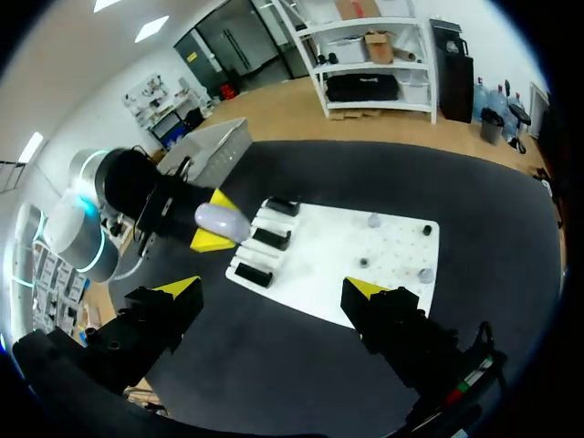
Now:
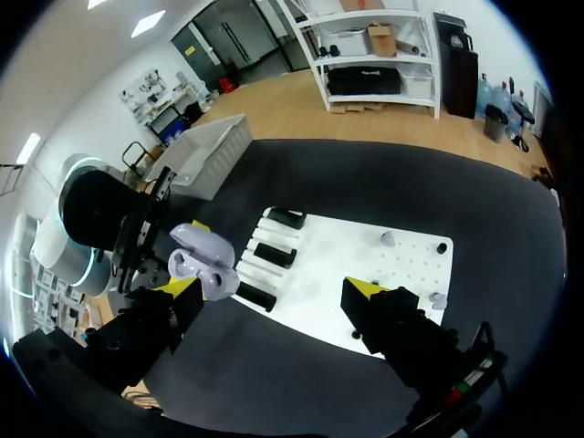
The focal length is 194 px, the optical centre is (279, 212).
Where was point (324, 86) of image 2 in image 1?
[323, 93]
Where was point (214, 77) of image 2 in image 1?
[216, 83]
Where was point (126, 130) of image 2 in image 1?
[128, 134]
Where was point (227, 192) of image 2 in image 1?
[229, 188]
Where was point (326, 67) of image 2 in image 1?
[325, 74]
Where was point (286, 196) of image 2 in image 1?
[284, 189]
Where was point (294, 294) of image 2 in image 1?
[289, 273]
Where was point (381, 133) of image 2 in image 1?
[379, 139]
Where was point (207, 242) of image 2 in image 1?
moved
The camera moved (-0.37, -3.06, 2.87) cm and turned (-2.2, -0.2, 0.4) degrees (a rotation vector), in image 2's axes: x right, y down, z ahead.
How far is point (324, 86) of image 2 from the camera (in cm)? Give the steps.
In image 1: (323, 93)
Lens distortion: too large to triangulate
Depth ~ 160.1 cm
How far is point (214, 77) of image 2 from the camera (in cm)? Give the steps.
In image 1: (216, 83)
Lens distortion: too large to triangulate
Depth ~ 370.2 cm
